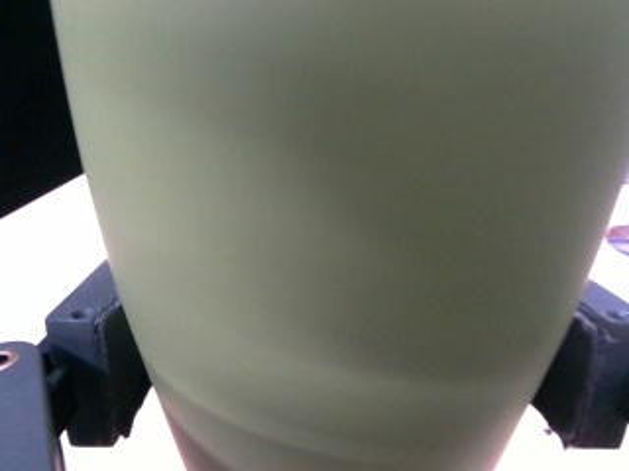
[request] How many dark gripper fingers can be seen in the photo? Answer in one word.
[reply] Two
[request] I want the one farther from the camera, point column 142, row 436 or the spot @ column 366, row 197. Reply in plain English.
[reply] Point column 142, row 436, it's more distant.
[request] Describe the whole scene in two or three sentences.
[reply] A smooth, pale green object that narrows towards the bottom fills most of the view, with a dark gripper finger on either side of it. Behind it is a bright white surface, with a black area in the upper left corner. A small part of something purplish shows at the right edge.
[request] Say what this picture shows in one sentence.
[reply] A close-up of a smooth, pale green, tapered object, possibly a cup, between the dark fingers of a gripper.
